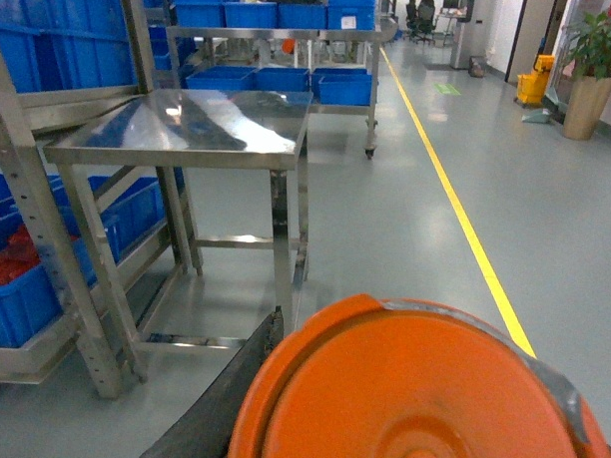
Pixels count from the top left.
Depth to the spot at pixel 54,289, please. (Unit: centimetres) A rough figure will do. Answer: It's 100 centimetres away.
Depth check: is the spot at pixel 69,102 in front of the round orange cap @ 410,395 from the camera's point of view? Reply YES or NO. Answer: NO
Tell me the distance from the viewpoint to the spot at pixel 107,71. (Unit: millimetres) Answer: Looks like 1262 millimetres.
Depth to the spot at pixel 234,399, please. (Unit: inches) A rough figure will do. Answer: About 3 inches.
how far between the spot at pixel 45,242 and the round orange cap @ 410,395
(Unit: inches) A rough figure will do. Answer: Roughly 41 inches.
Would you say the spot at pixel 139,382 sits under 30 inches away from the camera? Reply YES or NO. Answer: NO
